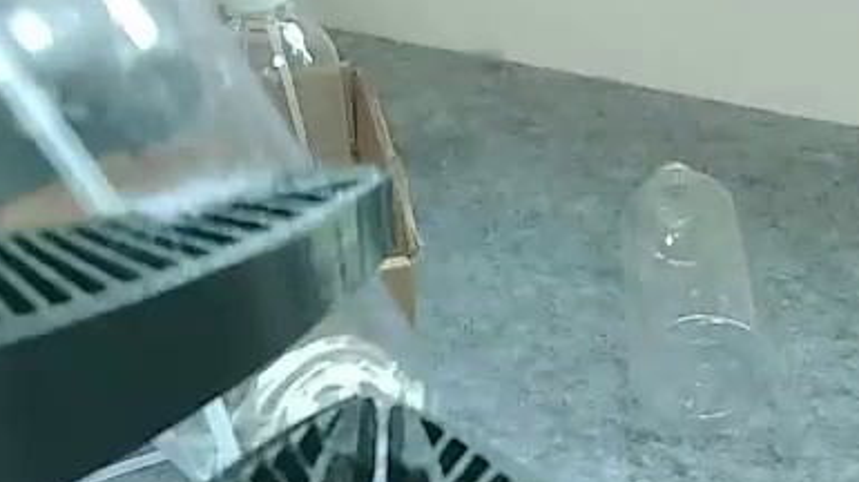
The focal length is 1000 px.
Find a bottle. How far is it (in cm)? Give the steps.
Location: (692, 329)
Endpoints: (628, 304), (750, 289)
Apparent span = √((750 − 628)² + (304 − 289)²) = 123 px
Real span ≈ 4.3 cm
Distance = focal length × real span / apparent span = 1000 × 4.3 / 123 = 35.0 cm
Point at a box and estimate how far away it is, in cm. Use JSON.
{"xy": [346, 128], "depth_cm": 35.8}
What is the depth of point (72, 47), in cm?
10.5
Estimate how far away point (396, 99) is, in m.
0.479
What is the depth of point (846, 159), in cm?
41.9
